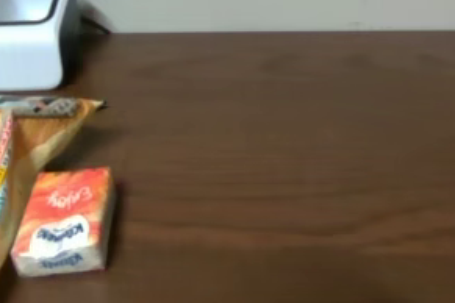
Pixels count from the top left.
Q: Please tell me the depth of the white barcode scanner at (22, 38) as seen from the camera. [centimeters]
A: 47.4
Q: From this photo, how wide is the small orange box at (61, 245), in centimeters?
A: 5.3
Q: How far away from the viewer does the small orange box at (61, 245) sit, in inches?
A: 11.3
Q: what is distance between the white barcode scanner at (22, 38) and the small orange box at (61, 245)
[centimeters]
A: 25.5
